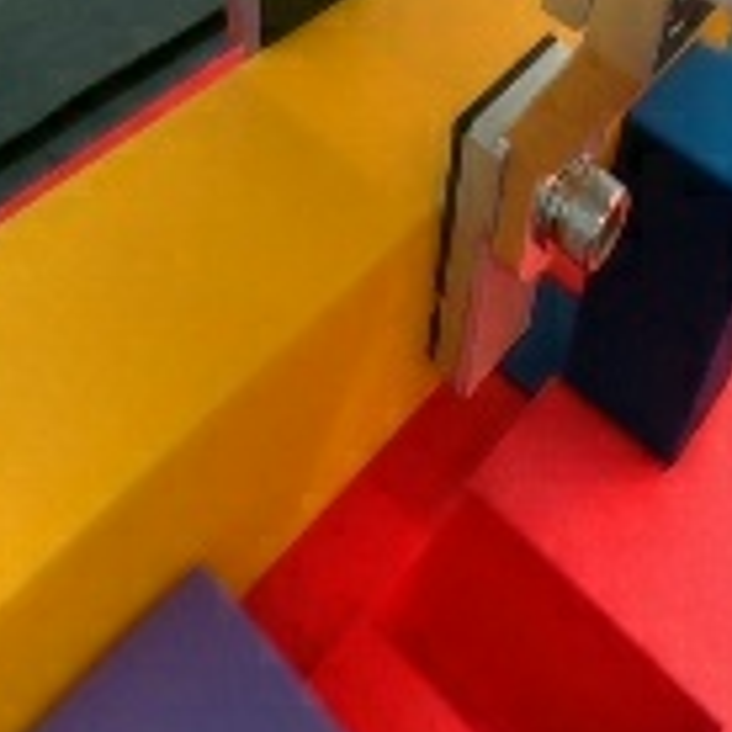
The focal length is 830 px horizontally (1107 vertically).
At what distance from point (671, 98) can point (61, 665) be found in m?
0.136

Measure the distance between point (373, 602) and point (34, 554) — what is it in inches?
4.17

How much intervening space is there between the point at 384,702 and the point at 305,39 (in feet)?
0.297

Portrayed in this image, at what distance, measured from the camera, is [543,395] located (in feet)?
0.649

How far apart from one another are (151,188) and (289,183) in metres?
0.019

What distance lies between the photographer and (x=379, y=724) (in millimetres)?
153

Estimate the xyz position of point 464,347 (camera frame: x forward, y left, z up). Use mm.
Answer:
(126, -15, 2)

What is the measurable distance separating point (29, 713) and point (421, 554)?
108 millimetres

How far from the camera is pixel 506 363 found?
218 millimetres

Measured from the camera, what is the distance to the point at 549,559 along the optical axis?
6.86 inches

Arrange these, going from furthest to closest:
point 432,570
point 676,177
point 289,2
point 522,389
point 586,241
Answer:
point 522,389 → point 432,570 → point 676,177 → point 289,2 → point 586,241

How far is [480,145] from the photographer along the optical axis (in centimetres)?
10.7

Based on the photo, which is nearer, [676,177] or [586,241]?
[586,241]

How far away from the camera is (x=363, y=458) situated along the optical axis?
0.437 feet

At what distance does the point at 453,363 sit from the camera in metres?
0.129

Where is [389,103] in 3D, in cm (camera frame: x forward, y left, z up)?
(12.8, -0.4, 3.0)

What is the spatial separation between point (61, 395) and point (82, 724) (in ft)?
0.093

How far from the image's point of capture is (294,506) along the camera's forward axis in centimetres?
12.1

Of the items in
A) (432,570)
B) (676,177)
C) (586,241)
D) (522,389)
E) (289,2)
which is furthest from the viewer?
(522,389)

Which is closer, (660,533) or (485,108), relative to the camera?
(485,108)

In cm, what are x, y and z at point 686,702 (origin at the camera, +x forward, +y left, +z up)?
(16.1, -6.2, -4.9)

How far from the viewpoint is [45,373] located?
0.095 metres
